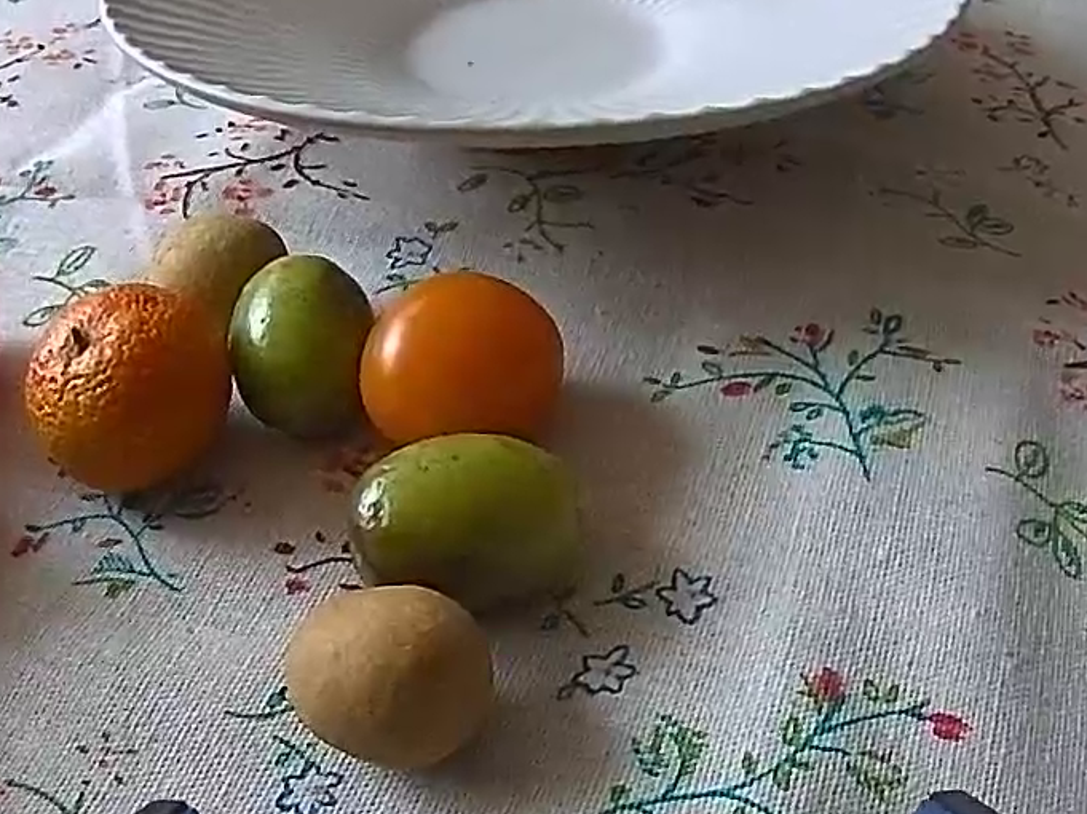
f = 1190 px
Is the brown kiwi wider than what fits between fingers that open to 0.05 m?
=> No.
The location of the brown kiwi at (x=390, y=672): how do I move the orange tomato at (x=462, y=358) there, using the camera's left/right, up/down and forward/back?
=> Left: 0.006 m, then down: 0.046 m, then back: 0.036 m.
